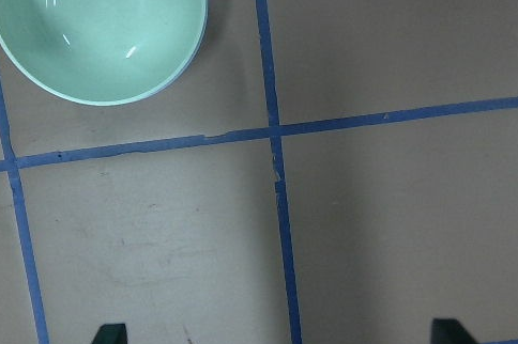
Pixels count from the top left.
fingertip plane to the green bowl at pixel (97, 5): 27.8 centimetres
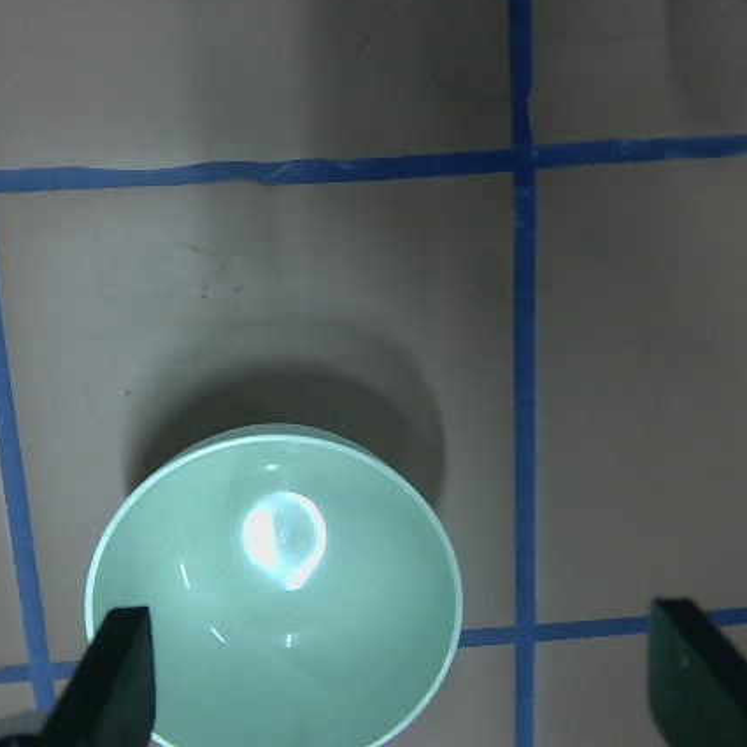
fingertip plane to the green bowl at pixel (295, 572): 21.9 centimetres
